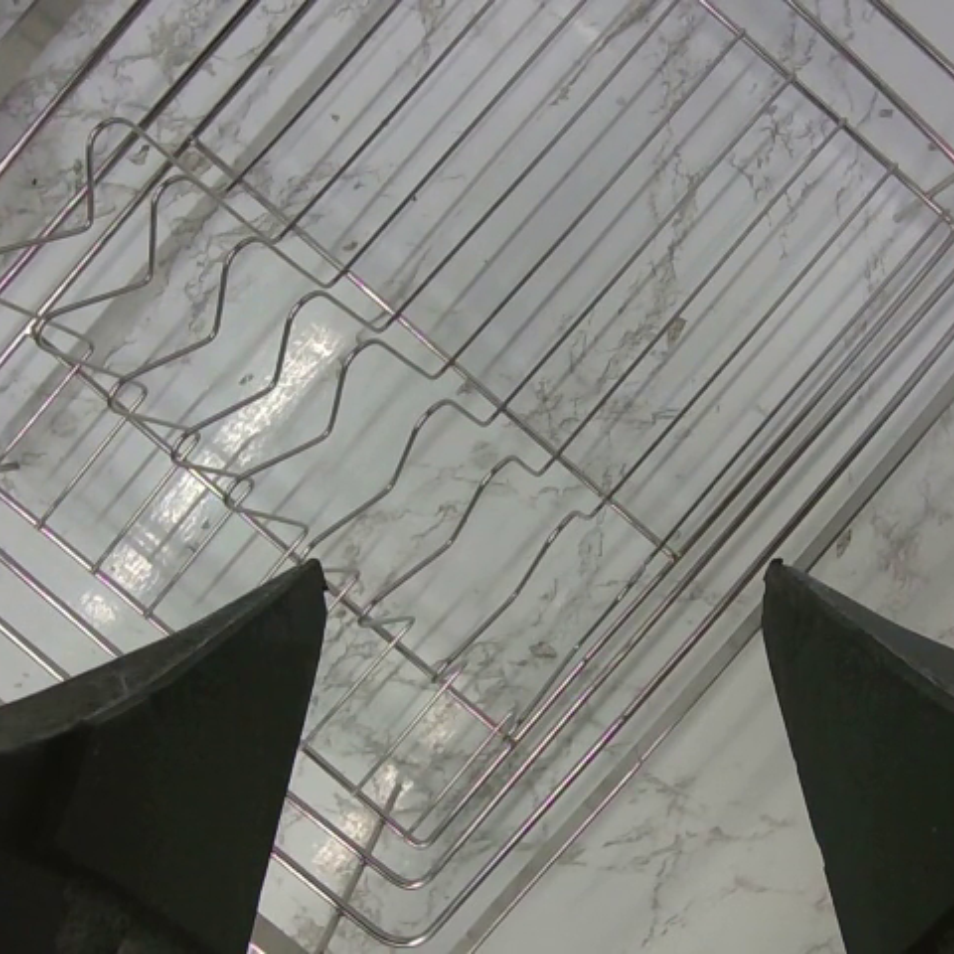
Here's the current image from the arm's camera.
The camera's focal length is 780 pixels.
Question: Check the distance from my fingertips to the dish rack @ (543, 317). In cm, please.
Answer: Around 23.4 centimetres.

